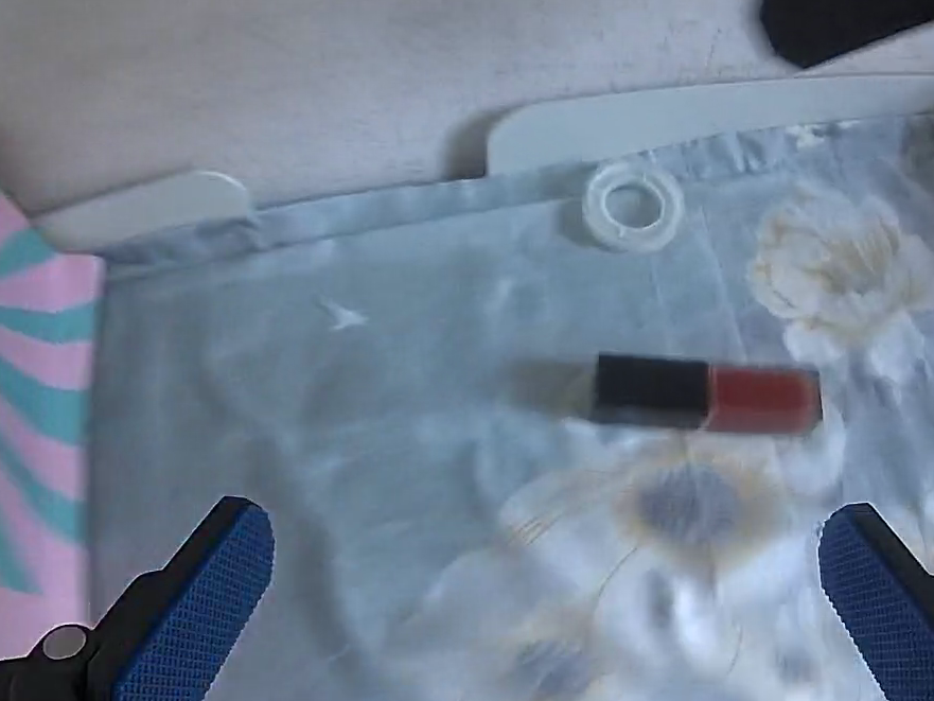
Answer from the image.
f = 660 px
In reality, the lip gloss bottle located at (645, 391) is 24 millimetres wide.
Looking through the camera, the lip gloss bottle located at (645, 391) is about 231 millimetres away.
